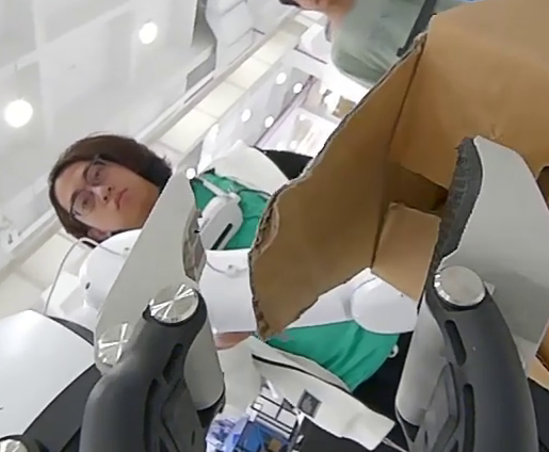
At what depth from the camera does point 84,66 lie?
4026 mm

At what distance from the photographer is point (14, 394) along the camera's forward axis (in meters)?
0.386

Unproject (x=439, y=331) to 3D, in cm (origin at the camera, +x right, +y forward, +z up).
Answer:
(2.6, 8.7, -1.9)

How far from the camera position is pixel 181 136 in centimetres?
515.3

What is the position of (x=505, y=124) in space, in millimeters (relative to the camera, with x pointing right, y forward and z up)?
(61, 136, 27)

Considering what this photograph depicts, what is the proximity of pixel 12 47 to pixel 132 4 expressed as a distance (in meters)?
1.043

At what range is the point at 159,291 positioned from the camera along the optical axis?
4.01 inches

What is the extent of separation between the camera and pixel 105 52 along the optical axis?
4.127 m

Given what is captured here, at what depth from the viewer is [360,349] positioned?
0.895 metres

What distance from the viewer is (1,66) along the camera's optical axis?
3.390 metres

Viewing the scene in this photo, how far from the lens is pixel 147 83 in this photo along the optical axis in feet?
15.884

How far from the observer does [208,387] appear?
9.7cm

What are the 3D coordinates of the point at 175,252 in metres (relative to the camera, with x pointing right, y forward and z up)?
(-0.024, 0.114, -0.007)

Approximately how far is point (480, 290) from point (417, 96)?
0.079m
